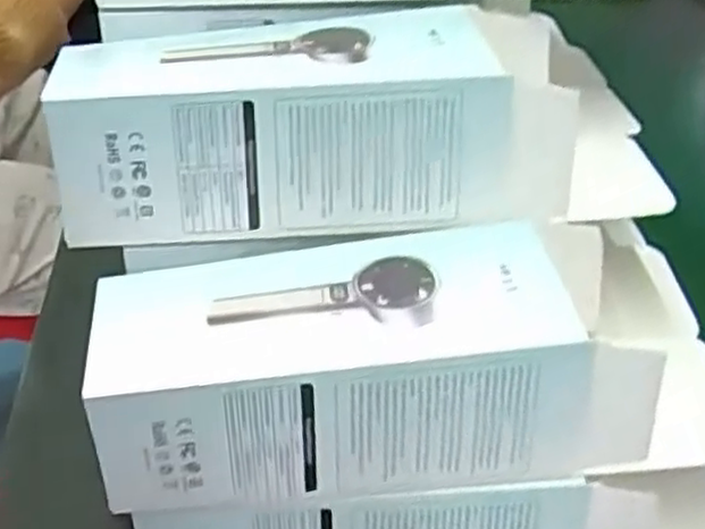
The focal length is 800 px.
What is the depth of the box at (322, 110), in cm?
30.5
